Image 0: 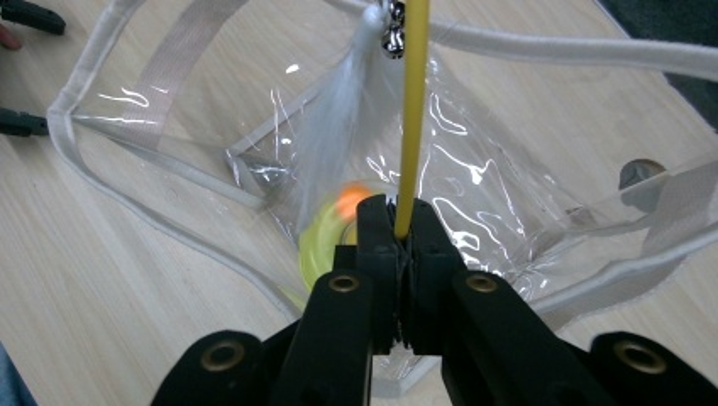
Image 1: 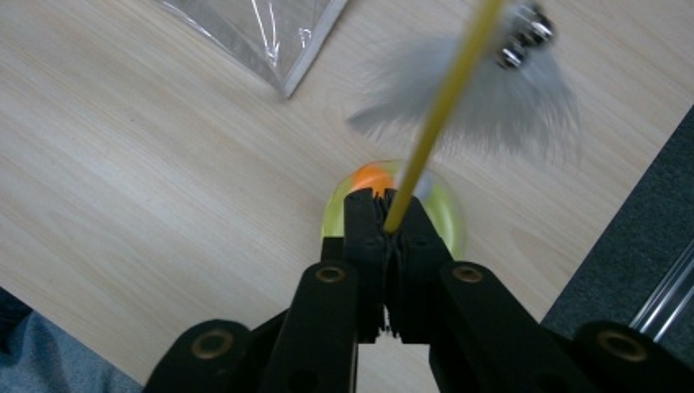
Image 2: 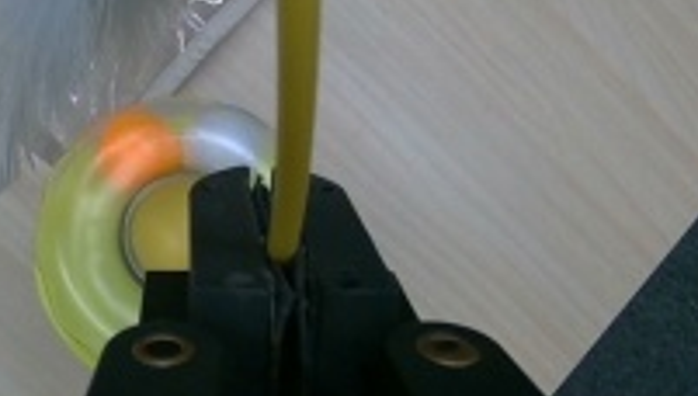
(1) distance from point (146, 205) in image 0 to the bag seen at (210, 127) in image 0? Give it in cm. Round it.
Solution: 9 centimeters
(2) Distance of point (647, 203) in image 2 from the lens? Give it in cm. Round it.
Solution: 45 centimeters
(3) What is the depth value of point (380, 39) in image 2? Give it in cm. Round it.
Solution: 40 centimeters
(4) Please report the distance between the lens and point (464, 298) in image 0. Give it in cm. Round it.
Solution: 7 centimeters
